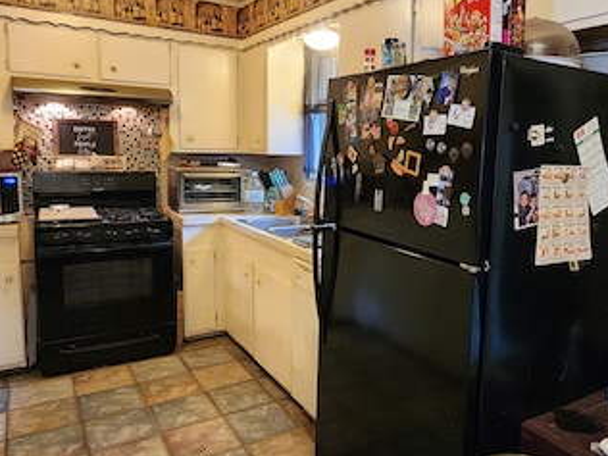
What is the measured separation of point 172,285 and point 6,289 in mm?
899

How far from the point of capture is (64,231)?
323 centimetres

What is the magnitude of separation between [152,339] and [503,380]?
8.62ft

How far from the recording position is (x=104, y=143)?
387 centimetres

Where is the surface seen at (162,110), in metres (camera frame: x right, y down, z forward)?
(-1.01, -0.87, 3.96)

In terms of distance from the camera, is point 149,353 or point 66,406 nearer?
point 66,406

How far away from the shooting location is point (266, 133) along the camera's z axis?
11.9 ft

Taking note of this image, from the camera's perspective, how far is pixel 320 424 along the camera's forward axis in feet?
7.15

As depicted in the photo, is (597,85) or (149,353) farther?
(149,353)

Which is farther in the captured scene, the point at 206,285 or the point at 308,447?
the point at 206,285

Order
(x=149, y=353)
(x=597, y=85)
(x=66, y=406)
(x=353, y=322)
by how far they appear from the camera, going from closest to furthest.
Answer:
(x=597, y=85)
(x=353, y=322)
(x=66, y=406)
(x=149, y=353)

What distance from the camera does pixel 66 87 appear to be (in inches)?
133

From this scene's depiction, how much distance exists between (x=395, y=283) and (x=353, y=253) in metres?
0.26

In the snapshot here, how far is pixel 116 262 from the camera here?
3381mm

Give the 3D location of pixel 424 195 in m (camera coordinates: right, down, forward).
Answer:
(0.34, -0.09, 1.43)

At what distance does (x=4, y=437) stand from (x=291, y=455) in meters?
1.35

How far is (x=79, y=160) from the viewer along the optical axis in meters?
3.79

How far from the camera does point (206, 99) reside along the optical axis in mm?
3901

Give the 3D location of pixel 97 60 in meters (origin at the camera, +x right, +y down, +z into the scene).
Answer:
(-1.33, -1.10, 3.59)

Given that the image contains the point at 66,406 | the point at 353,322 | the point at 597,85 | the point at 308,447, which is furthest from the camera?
the point at 66,406

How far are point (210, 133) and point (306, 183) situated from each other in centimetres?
83

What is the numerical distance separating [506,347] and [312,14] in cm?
230

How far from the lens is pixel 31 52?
3.42 metres
